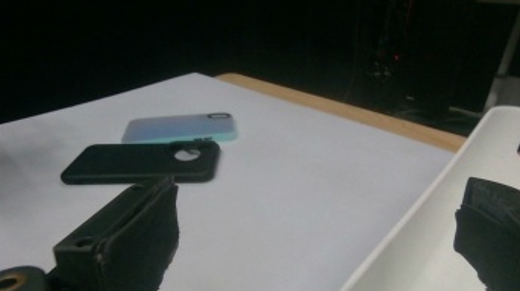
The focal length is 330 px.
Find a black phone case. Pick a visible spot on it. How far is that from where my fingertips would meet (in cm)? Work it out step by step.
Where the fingertips would meet: at (309, 194), depth ≈ 11.2 cm
Black phone case: at (109, 164), depth ≈ 36.7 cm
Forward = object depth - fingertip depth = 36.7 - 11.2 = 25.5 cm
Right of the fingertips ≈ -20.2 cm
Down from the fingertips ≈ -1.8 cm
Distance = √(forward² + right² + down²) = √(25.5² + (-20.2)² + (-1.8)²) = 32.6 cm
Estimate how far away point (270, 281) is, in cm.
24.4
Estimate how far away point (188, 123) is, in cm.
45.7
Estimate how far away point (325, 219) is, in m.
0.302
